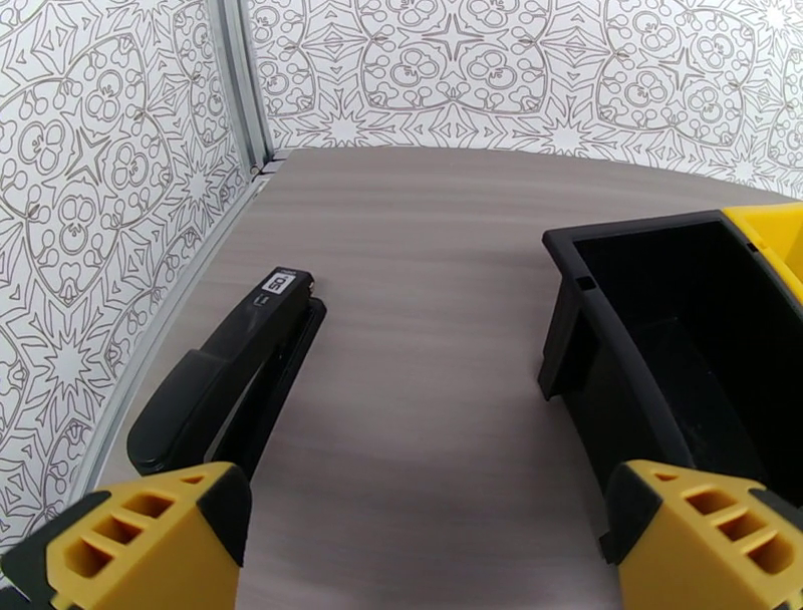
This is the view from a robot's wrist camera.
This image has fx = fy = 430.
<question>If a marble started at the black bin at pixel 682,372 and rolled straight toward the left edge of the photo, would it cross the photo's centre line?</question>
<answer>Yes</answer>
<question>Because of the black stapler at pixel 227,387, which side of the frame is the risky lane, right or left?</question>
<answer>Left</answer>
